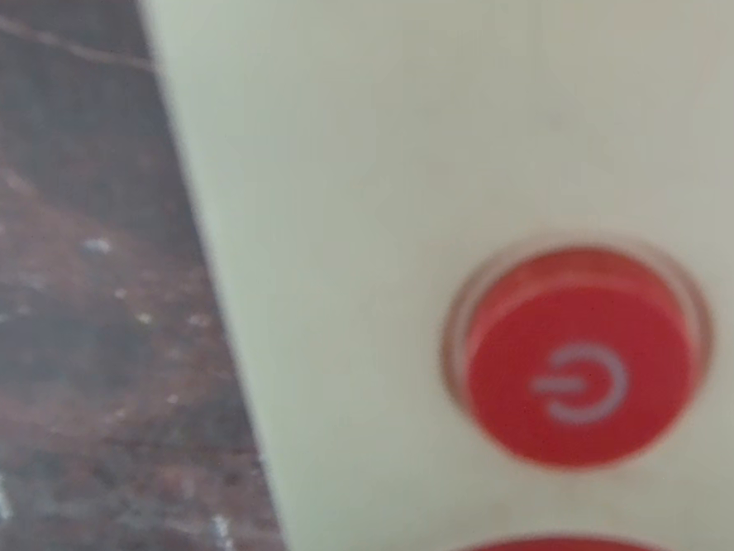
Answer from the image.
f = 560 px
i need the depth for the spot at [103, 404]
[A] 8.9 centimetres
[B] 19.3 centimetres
[A]
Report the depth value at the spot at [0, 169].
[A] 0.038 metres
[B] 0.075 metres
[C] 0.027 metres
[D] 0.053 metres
[B]
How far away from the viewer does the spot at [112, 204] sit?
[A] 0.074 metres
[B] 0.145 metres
[A]
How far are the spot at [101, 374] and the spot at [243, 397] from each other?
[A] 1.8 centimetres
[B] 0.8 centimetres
[A]
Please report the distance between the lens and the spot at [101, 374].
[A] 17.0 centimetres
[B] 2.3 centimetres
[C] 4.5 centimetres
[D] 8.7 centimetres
[D]
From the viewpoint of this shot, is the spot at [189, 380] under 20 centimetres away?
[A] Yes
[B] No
[A]
